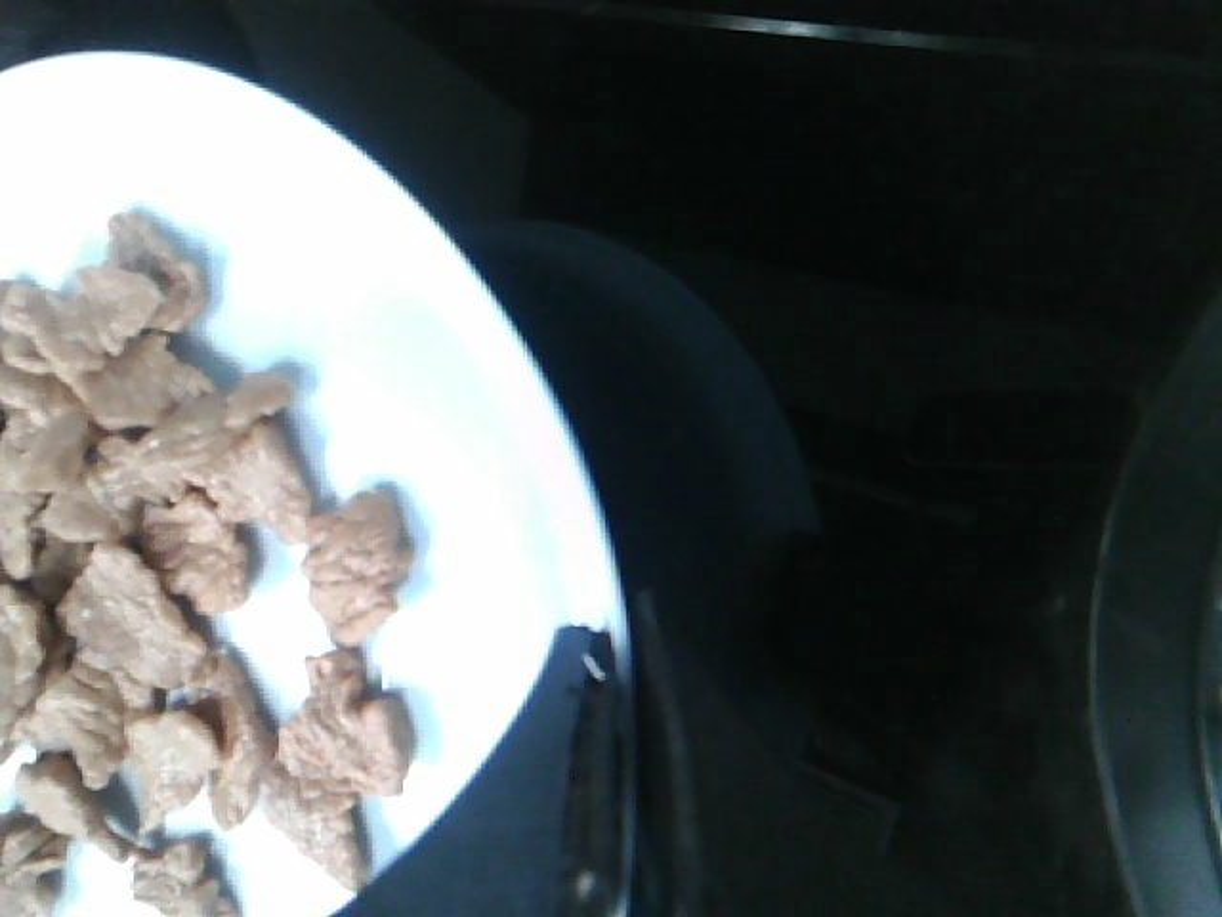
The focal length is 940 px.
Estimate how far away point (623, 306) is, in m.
0.171
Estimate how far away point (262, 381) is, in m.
0.160
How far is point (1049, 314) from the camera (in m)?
0.138
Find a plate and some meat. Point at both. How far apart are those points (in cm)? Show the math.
Plate: pixel (340, 287), depth ≈ 14.8 cm
Meat: pixel (358, 562), depth ≈ 15.6 cm
Offset across the image ≈ 4.4 cm
Depth offset = 15.6 - 14.8 = 0.8 cm
Distance = √(offset across the image² + depth offset²) = √(4.4² + 0.8²) = 4.5 cm
